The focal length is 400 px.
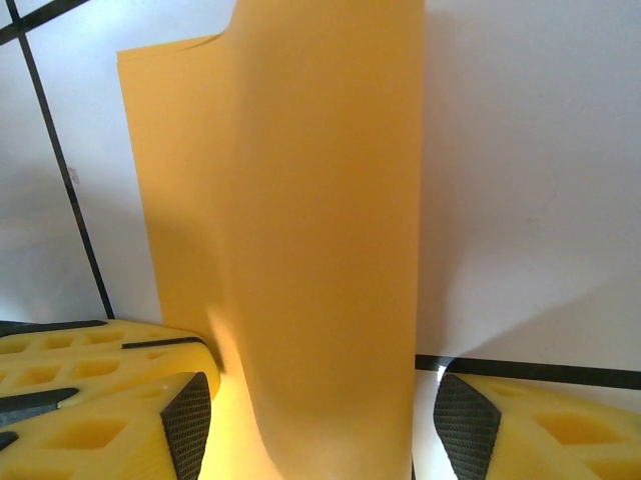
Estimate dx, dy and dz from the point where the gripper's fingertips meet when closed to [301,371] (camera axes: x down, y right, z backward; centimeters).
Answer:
(-0.3, -0.7, -0.5)

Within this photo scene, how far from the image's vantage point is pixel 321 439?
10.2 centimetres

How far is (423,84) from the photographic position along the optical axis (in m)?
0.07

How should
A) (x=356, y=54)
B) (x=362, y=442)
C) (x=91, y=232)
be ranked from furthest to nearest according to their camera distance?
(x=91, y=232) → (x=362, y=442) → (x=356, y=54)

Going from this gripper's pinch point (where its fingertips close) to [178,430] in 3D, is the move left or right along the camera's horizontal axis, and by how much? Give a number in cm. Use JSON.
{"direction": "left", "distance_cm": 2.9}

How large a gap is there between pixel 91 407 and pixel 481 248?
0.08 metres

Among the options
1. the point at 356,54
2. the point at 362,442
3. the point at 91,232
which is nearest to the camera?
the point at 356,54

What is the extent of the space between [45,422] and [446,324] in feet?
0.26

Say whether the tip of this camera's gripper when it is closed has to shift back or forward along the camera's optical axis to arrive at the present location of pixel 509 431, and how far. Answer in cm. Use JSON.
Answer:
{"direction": "back", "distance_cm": 3.0}

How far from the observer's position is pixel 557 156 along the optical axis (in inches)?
2.68

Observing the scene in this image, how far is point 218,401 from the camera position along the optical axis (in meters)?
0.12

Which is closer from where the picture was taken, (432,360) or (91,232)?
(432,360)

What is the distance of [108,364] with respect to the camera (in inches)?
3.97

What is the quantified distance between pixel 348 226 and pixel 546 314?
1.67 inches

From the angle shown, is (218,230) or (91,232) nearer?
(218,230)

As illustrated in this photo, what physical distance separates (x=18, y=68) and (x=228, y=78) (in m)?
0.08

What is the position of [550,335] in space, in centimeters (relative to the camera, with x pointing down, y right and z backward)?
(1.8, 4.5, -7.7)

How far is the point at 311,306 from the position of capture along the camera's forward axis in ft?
0.30

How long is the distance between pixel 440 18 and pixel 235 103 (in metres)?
0.05

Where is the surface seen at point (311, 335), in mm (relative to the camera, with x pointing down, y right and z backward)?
(22, -2, -93)

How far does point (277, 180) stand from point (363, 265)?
2.6cm

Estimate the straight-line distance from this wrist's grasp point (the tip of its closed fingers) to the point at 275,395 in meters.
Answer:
0.02

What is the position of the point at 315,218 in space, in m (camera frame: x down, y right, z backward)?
(-0.006, -0.001, -0.085)

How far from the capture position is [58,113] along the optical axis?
0.12 metres

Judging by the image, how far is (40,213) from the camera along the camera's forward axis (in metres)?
0.14

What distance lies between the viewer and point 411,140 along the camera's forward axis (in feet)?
0.25
